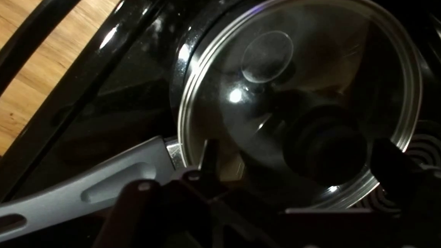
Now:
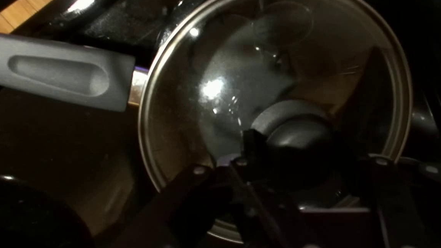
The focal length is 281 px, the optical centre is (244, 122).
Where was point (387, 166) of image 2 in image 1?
on the gripper
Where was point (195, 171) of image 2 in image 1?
on the gripper
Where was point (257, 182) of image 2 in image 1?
on the gripper
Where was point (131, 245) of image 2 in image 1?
on the gripper
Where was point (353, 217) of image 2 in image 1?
on the gripper
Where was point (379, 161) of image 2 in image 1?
on the gripper
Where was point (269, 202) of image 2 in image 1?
on the gripper
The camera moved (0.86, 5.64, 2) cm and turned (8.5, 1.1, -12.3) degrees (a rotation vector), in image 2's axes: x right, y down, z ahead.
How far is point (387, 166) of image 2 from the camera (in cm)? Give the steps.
In image 1: it moves with the camera, so can't triangulate
Depth ≈ 12.3 cm
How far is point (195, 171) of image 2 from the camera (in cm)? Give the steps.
In image 1: it moves with the camera, so can't triangulate
Depth ≈ 11.5 cm
